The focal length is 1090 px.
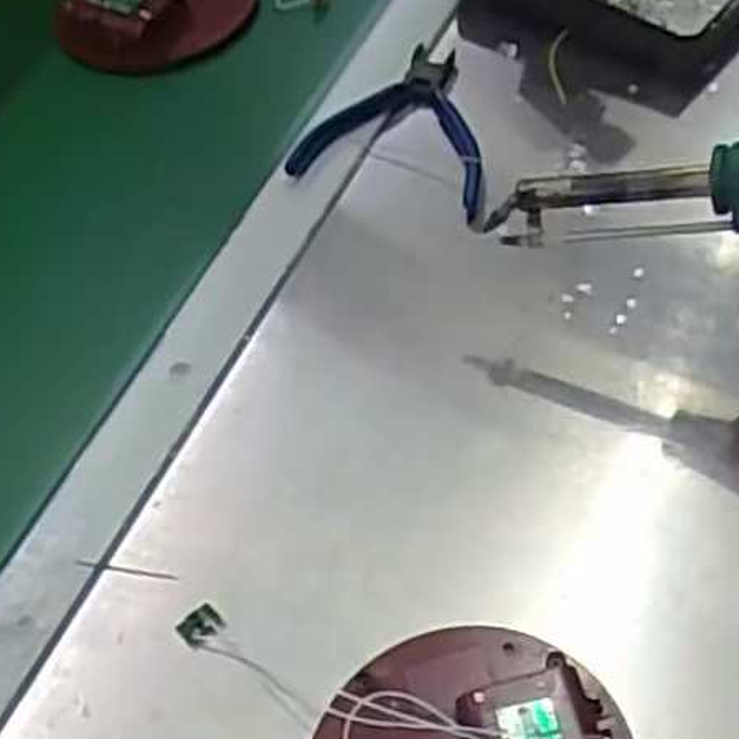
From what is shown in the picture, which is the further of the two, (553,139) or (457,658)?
(553,139)

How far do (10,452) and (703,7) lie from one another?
620 millimetres

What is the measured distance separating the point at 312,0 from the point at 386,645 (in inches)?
17.82

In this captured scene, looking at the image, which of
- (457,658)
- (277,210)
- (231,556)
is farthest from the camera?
(277,210)

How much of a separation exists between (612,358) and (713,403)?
2.35 inches

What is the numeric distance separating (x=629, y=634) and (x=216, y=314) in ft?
0.881

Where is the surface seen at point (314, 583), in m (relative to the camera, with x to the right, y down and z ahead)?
(-0.023, 0.091, 0.456)

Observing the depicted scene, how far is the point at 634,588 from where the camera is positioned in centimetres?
42.8

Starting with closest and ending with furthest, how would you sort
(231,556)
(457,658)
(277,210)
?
1. (457,658)
2. (231,556)
3. (277,210)

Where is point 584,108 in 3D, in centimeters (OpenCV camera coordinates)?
(12.2, -14.3, 62.9)

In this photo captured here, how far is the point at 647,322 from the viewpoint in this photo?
1.766 ft

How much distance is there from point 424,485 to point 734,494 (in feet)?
0.445

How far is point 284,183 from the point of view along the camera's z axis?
0.607 meters

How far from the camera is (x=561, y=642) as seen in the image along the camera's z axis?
1.360 ft

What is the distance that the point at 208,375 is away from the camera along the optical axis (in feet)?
1.761

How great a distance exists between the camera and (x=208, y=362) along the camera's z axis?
0.545 meters

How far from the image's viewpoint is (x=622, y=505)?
45.4 centimetres

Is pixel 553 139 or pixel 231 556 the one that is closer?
pixel 231 556

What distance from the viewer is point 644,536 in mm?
443

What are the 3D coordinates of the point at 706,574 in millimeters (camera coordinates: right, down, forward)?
(138, 84, 427)

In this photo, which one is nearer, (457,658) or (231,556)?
(457,658)

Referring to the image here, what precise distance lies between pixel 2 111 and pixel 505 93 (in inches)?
12.65

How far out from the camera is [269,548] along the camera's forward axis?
0.468m
